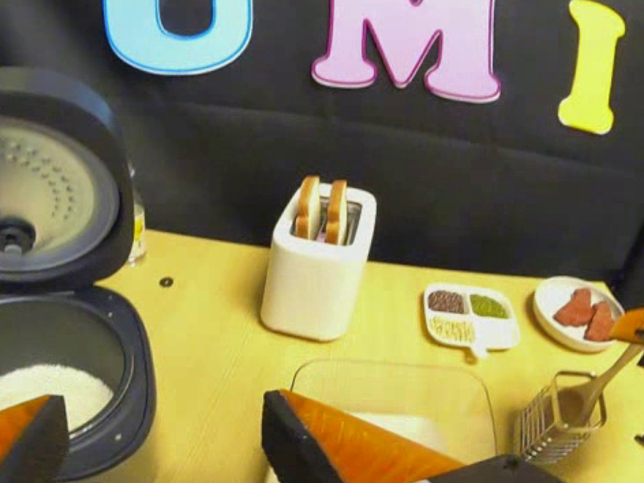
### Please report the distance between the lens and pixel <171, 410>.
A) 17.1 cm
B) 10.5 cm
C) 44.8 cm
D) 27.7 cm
C)

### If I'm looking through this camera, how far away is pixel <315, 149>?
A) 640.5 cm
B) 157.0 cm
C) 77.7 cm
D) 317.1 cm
C)

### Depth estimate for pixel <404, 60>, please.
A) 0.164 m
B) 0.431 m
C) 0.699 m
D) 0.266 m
C)

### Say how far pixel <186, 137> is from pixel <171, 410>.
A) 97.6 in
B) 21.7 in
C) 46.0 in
B)

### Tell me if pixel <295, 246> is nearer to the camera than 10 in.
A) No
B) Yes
A)

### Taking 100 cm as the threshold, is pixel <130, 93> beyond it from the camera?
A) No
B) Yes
A)

